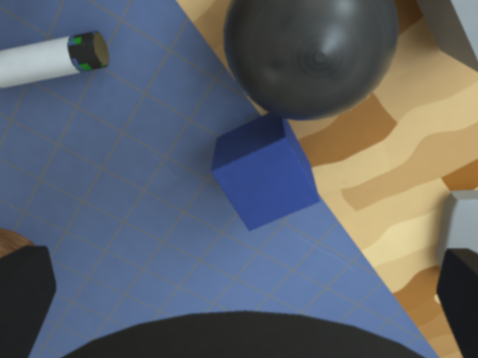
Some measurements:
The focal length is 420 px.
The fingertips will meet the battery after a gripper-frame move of 78 millimetres to the left, 36 millimetres up and 75 millimetres forward.
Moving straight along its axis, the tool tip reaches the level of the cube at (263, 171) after 57 millimetres.
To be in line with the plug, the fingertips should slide 100 millimetres to the right.
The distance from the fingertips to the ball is 64 millimetres.
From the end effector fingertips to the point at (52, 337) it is 200 millimetres.
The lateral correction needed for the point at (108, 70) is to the left.
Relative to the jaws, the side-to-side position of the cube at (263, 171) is 7 millimetres to the right.
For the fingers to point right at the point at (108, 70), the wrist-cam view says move up.
